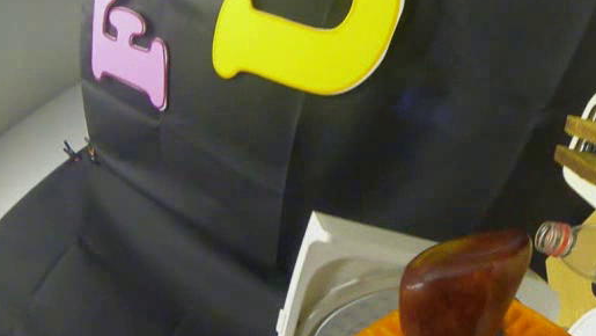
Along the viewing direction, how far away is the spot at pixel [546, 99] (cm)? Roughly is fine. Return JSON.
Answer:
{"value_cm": 41}
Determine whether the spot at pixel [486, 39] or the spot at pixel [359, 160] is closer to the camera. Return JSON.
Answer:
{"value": "spot at pixel [486, 39]"}
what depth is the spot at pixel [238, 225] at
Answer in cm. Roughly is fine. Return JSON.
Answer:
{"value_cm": 82}
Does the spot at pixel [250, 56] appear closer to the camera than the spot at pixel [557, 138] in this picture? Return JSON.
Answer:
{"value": false}
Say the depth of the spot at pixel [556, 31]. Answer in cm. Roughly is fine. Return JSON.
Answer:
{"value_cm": 36}
